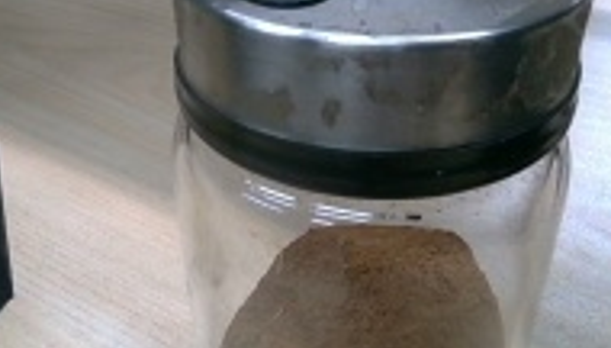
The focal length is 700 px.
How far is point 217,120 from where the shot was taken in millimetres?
87

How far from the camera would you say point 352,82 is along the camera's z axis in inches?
2.94

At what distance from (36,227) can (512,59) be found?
17.5 centimetres

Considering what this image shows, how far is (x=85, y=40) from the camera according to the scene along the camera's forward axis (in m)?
0.32

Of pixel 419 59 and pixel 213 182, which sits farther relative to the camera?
pixel 213 182

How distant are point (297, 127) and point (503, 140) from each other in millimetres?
24

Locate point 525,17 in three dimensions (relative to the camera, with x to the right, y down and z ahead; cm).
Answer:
(2.4, -1.7, 7.7)

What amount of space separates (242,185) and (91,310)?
113 millimetres

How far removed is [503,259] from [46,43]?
10.99 inches

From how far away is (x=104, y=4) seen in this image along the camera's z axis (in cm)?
35.6

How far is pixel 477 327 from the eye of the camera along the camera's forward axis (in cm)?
9.9

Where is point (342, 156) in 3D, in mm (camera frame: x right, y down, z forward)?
(4, -2, 80)

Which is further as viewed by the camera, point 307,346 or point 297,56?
point 307,346

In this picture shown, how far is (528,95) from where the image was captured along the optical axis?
0.08 m

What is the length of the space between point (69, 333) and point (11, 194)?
0.07 meters

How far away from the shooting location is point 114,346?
0.18m

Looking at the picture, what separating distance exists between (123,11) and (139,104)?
0.325ft

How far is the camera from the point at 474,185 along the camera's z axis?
8.4 cm

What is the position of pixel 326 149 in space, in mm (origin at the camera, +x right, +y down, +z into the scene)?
(2, -3, 80)

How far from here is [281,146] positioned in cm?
8.2
